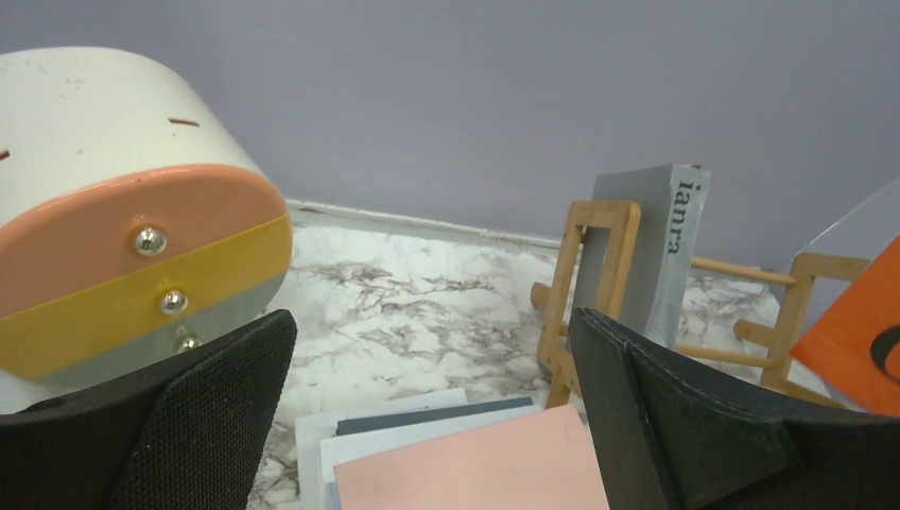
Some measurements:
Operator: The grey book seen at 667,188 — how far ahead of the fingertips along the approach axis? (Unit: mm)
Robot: 236 mm.
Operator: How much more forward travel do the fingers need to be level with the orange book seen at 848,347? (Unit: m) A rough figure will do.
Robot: 0.03 m.
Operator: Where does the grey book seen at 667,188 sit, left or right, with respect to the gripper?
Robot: Right.
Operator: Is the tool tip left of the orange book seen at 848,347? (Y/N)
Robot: Y.
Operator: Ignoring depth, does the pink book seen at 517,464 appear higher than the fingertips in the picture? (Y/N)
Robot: N.
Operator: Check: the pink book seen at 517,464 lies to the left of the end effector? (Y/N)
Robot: N.
